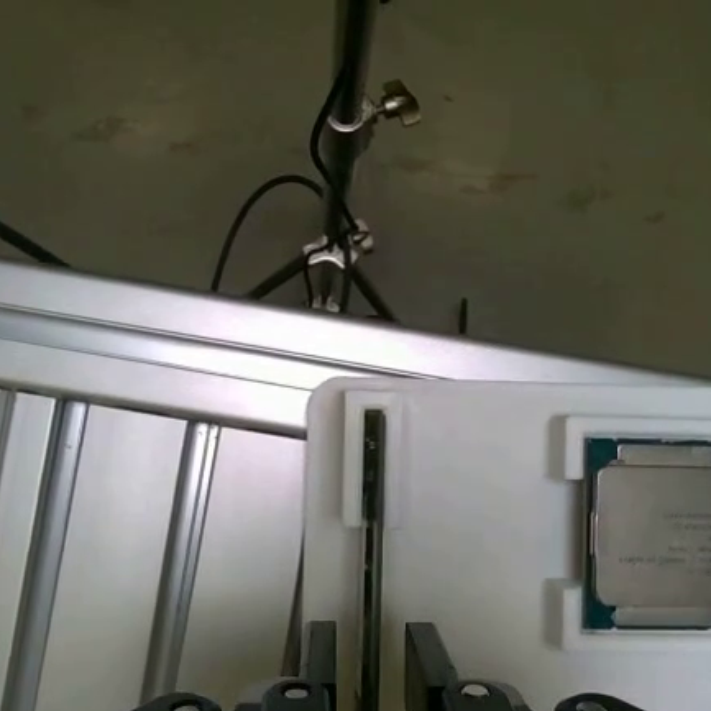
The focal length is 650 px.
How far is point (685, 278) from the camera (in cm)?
108.8
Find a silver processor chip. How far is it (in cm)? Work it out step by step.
Position in the image: (672, 526)
Endpoints: (669, 463), (669, 610)
Size in the image = 610 - 463 = 147 px
Real size ~ 4.0 cm
Distance from the camera = focal length * real size / size in the image = 650 * 4.0 / 147 = 17.7 cm
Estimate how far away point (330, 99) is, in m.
0.379
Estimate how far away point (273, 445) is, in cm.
19.3
